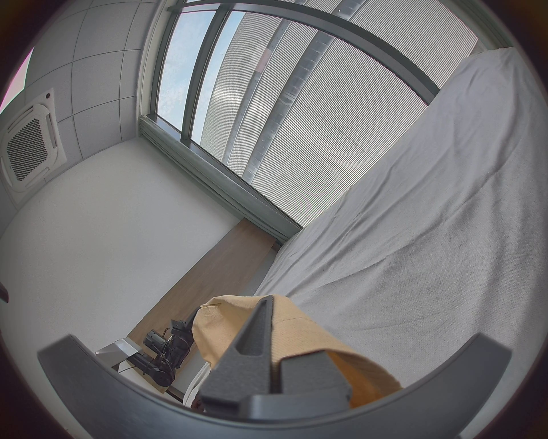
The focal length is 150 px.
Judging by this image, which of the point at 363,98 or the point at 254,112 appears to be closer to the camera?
the point at 363,98

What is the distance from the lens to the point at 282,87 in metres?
0.809

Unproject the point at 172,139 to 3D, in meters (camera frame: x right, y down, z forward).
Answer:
(-1.103, -0.868, 1.294)

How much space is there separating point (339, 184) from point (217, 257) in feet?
3.550

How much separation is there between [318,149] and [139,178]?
177.6 cm

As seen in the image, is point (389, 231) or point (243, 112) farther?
point (243, 112)

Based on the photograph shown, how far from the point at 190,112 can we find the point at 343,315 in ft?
6.262

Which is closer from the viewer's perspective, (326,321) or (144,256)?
(326,321)

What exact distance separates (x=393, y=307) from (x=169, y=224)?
1470mm

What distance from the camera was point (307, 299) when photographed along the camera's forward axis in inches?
16.57

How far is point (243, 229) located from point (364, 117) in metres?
1.294

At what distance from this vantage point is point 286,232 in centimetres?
133.7

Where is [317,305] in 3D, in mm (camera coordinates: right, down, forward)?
(119, 229, 358)

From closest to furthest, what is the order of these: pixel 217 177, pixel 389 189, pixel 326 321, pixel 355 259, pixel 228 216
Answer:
pixel 326 321
pixel 355 259
pixel 389 189
pixel 217 177
pixel 228 216

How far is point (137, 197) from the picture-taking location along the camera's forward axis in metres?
1.109

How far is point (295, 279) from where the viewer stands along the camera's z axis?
2.031 feet

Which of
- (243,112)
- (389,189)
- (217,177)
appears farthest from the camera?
(217,177)

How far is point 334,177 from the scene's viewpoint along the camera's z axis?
99.5cm

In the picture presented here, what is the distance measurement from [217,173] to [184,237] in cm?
64.0

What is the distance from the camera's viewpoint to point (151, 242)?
3.195ft

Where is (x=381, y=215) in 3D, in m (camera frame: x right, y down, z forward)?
(0.318, -0.014, 0.378)

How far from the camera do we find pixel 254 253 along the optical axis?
126.7 cm

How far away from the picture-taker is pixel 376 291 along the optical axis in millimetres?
230
